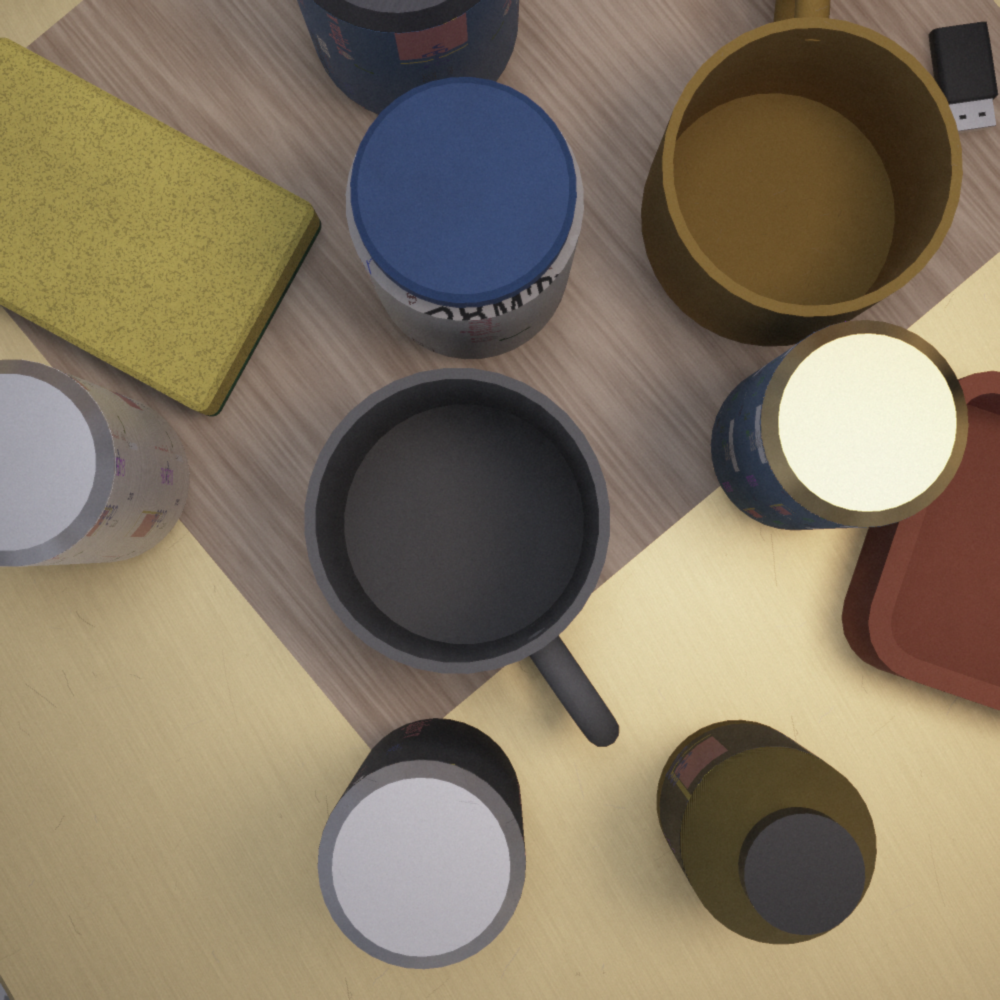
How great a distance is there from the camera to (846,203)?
65.1 cm

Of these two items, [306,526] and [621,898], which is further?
[621,898]

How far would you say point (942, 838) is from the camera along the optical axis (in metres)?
0.651

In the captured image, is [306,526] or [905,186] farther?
[905,186]

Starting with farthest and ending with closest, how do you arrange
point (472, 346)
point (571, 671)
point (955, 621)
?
1. point (955, 621)
2. point (472, 346)
3. point (571, 671)

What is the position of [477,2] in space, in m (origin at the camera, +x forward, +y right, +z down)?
(0.538, -0.006, -0.131)

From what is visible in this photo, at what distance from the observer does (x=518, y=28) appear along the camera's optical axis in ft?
2.155

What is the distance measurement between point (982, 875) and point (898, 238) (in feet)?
0.666

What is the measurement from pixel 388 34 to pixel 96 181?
0.129m

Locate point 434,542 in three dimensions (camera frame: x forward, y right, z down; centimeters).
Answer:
(64.9, -2.1, 1.3)

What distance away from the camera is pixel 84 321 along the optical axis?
624mm

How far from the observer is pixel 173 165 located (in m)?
0.625

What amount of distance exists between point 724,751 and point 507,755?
0.311 feet

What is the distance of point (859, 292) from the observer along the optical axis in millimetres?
651

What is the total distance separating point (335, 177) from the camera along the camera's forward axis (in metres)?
0.656

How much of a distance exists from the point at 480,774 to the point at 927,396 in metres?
0.150

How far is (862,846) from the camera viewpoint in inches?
21.18
